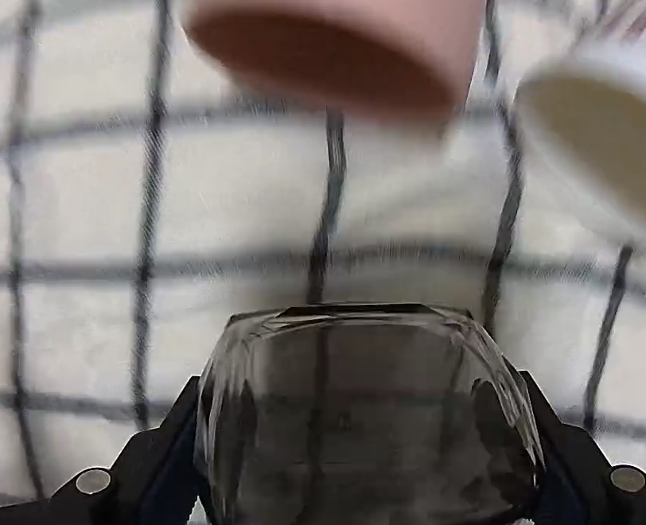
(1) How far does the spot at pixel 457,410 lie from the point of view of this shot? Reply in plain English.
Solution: Looking through the camera, the spot at pixel 457,410 is about 3.5 inches away.
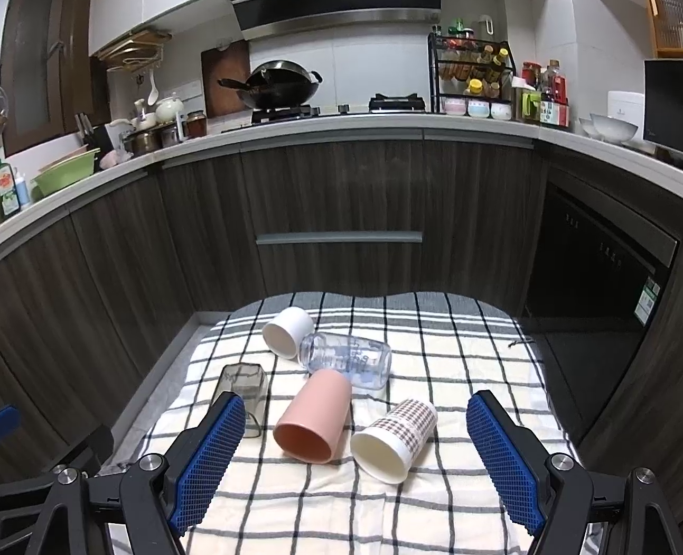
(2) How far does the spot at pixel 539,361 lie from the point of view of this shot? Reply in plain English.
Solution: Looking through the camera, the spot at pixel 539,361 is about 17.7 inches away.
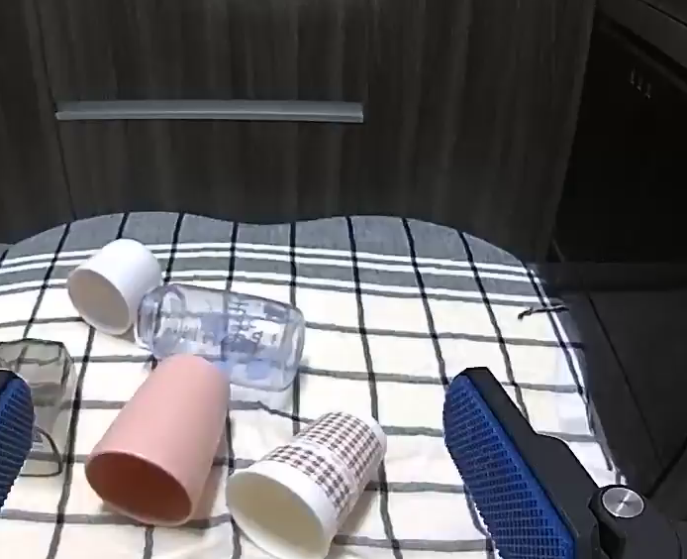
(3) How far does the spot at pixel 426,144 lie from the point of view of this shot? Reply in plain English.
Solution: Looking through the camera, the spot at pixel 426,144 is about 44.9 inches away.
